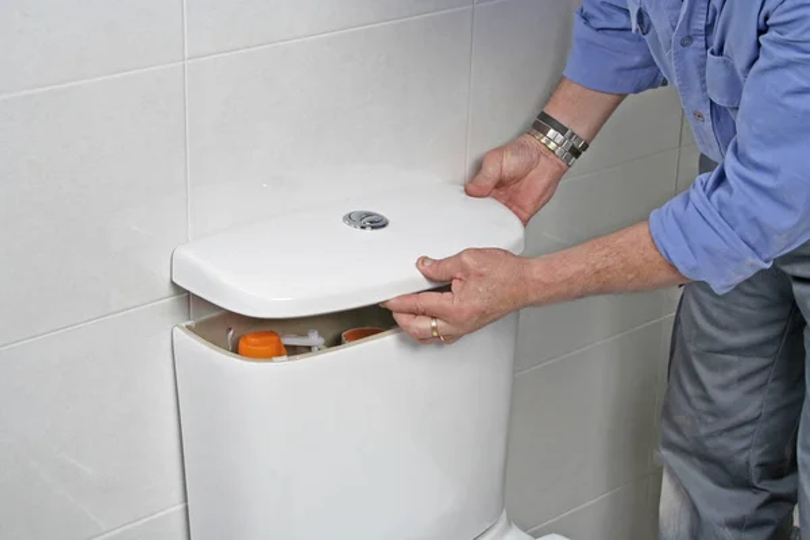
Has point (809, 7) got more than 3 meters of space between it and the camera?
no

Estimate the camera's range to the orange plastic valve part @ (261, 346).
about 2.11 meters

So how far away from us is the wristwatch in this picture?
about 2.34 meters

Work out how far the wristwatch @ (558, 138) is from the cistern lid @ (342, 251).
about 0.36 meters

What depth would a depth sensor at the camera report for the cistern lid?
about 2.12 meters

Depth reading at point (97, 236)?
about 2.03 meters

